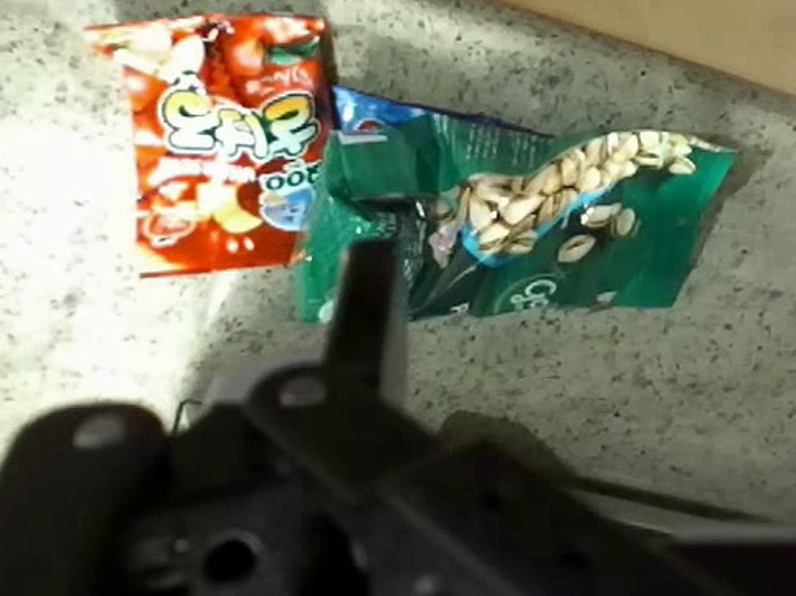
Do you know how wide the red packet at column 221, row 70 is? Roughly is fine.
Close to 9cm.
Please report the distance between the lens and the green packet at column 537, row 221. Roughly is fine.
Around 51cm.
